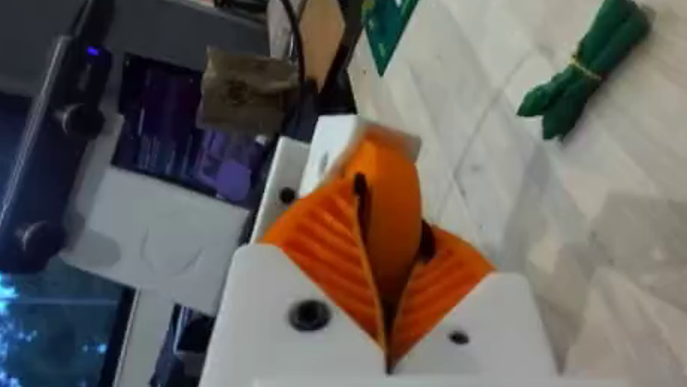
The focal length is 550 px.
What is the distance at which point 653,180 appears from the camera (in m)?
0.285

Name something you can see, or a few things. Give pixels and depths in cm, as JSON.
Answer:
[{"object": "green vegetable", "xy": [584, 62], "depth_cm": 32.7}]

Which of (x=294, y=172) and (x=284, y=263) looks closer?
(x=284, y=263)

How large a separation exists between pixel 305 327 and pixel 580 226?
248 mm

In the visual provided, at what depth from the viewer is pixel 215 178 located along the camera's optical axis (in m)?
2.133

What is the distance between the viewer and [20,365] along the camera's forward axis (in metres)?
3.129

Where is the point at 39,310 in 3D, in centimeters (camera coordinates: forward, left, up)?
(322.7, 170.9, -65.5)

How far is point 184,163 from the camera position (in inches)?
85.46

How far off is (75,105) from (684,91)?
316mm

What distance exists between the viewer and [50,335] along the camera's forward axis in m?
3.221

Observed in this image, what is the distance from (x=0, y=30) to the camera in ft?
8.301

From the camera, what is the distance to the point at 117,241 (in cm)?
29.4

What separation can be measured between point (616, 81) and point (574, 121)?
0.038 m

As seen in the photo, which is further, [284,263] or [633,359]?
[633,359]

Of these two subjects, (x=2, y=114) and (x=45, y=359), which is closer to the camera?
(x=2, y=114)

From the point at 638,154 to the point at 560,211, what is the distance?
6.6 centimetres

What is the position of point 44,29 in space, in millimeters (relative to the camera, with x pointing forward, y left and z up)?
(2585, 1377, 761)

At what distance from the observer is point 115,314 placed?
3.250 metres
